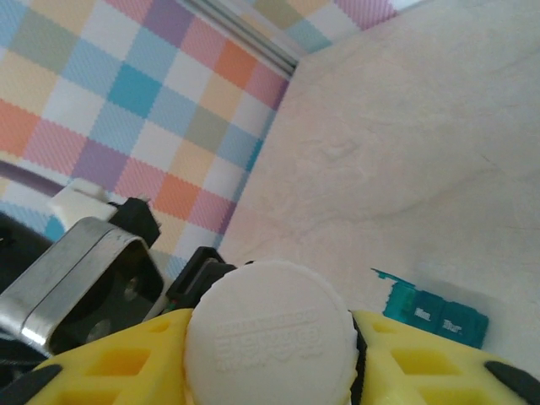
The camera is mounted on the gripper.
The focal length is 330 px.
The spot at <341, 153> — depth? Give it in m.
It's 0.526 m away.
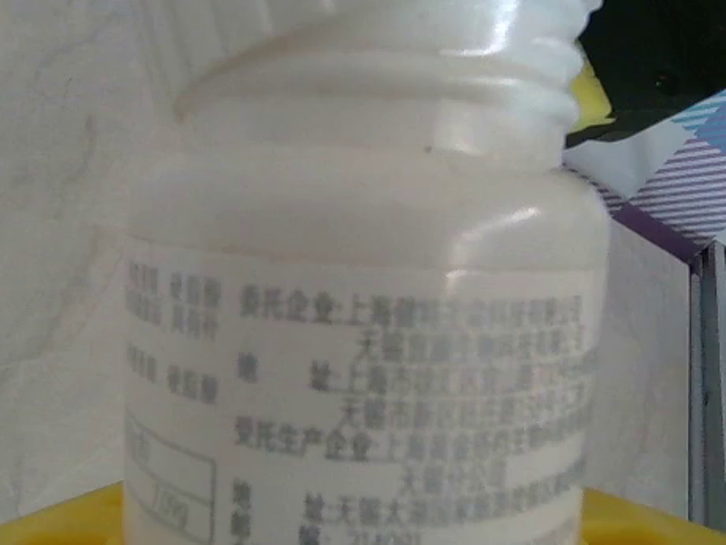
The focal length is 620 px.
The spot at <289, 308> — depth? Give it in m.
It's 0.048 m away.
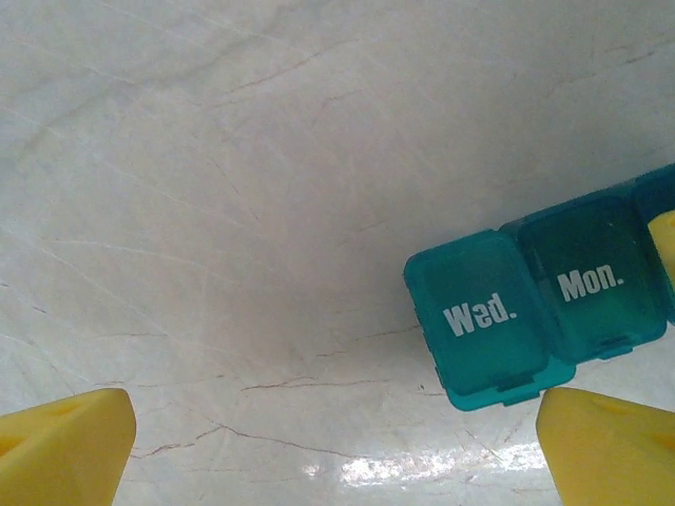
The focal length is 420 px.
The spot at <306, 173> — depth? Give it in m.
It's 0.132 m away.
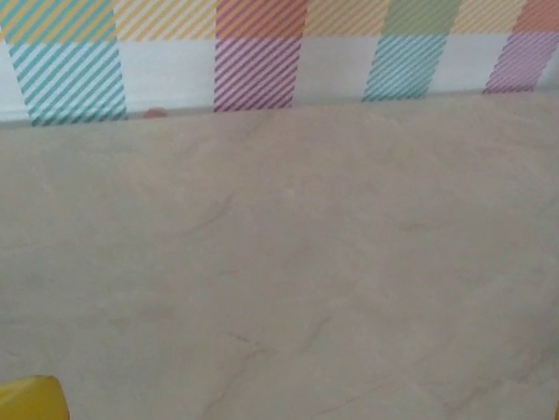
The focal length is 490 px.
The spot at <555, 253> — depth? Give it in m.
It's 0.449 m away.
